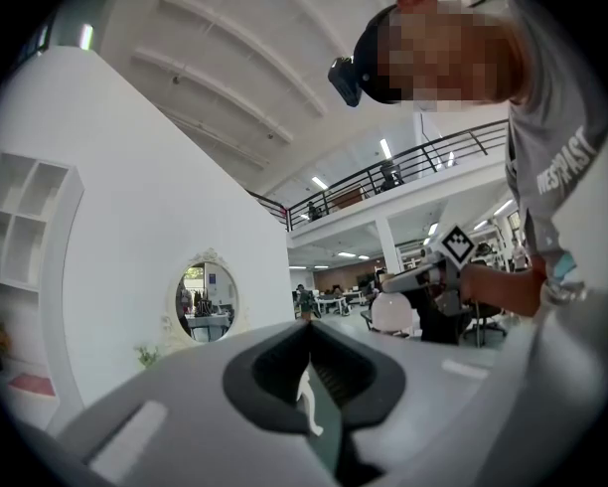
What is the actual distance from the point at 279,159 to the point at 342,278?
234.39 inches

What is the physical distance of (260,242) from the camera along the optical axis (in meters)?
1.520

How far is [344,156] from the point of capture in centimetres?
471.2

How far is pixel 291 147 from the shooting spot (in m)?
4.723

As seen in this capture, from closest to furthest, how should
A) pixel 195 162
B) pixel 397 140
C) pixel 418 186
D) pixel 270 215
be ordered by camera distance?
pixel 195 162 < pixel 270 215 < pixel 418 186 < pixel 397 140

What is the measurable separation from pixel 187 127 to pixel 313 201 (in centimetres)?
455.2

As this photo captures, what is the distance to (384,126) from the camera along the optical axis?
3.675 meters

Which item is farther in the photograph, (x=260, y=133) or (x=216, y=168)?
(x=260, y=133)

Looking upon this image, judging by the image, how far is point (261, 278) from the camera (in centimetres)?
138.4

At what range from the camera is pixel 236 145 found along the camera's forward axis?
4.308 metres

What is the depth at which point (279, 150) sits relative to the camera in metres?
4.831

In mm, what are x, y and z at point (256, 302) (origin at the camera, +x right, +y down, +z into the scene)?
(-422, 529, 1251)

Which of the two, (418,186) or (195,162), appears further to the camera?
(418,186)

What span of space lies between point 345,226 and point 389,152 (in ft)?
12.467

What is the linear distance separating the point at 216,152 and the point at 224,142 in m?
0.641

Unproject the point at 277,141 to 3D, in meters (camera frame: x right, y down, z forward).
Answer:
(-0.888, -3.465, 4.504)

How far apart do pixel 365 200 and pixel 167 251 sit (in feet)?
11.337

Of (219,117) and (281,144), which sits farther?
(281,144)

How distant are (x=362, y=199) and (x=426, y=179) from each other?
154.4cm

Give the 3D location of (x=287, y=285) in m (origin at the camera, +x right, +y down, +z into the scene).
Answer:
(-0.190, 0.491, 1.693)

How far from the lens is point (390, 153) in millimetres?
4608

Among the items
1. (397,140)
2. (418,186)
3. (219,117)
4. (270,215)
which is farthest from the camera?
(397,140)

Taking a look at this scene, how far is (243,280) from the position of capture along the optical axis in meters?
1.212
